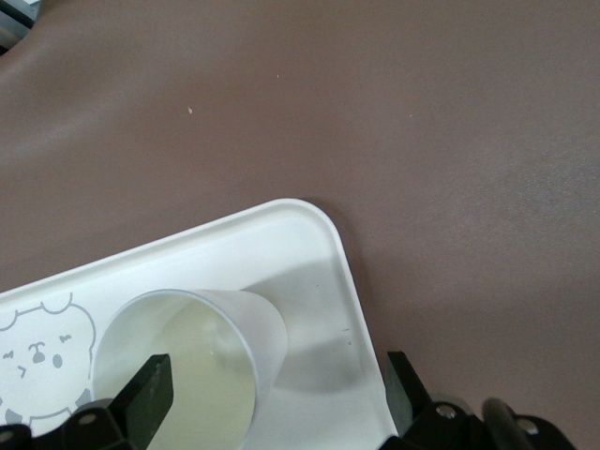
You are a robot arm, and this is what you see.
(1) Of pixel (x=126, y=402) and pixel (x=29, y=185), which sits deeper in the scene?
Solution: pixel (x=29, y=185)
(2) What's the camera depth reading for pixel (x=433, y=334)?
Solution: approx. 207 millimeters
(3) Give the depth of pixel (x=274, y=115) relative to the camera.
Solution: approx. 235 millimeters
